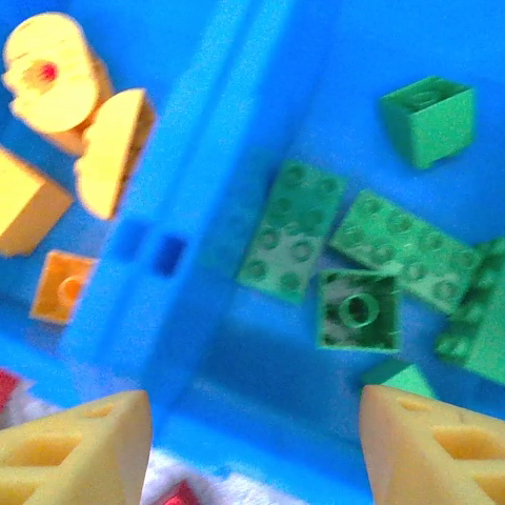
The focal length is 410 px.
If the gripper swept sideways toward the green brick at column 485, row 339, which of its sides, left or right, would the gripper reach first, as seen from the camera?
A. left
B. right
A.

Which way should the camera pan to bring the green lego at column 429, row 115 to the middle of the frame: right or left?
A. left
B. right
B.

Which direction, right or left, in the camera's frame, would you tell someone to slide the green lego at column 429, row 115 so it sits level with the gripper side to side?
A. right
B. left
B.

